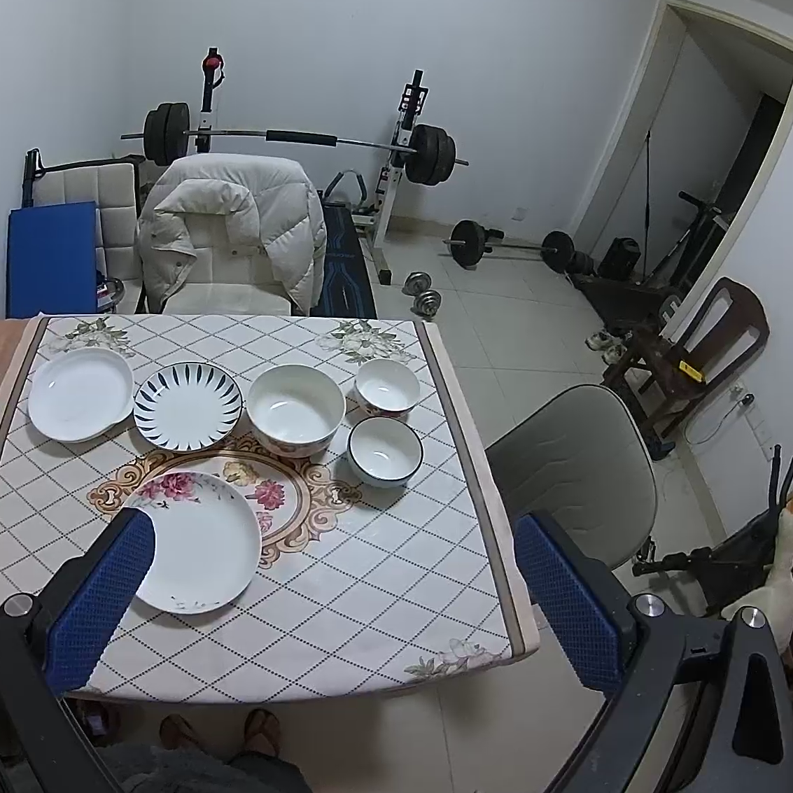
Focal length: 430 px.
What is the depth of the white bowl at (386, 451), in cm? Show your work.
Physical size ≈ 11.8 cm
Edge pixels: (347, 452), (423, 452)
Size in pixels = 423 − 347 = 76 px
Distance = focal length × physical size / size in pixels = 430 × 11.8 / 76 = 66.8 cm
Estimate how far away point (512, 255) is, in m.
2.775
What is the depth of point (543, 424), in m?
0.838
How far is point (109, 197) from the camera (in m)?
1.132
